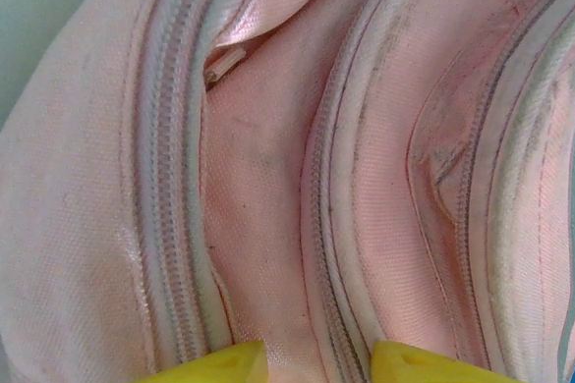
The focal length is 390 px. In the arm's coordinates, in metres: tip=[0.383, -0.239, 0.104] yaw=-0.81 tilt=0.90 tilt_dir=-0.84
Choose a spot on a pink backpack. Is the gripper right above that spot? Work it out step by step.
Pink backpack: pixel (319, 169)
Going straight down, the gripper lands at: (305, 346)
Error right in the picture ~ 0.017 m
Error up in the picture ~ 0.040 m
Picture right, in the arm's axes = (cos(yaw), sin(yaw)) = (cos(-0.81), sin(-0.81)) = (0.689, -0.724)
Picture up, in the arm's axes = (-sin(yaw), cos(yaw)) = (0.724, 0.689)
Move = error right * picture right + error up * picture up = 0.017 * (0.689, -0.724) + 0.040 * (0.724, 0.689) = (0.041, 0.015) m
Goal = tip + move = (0.383, -0.239) + (0.041, 0.015) = (0.424, -0.224) m
Distance to move = sqrt(0.041**2 + 0.015**2) = 0.044 m
Lined up (within 0.02 m)? 0.044 >= 0.02, so no
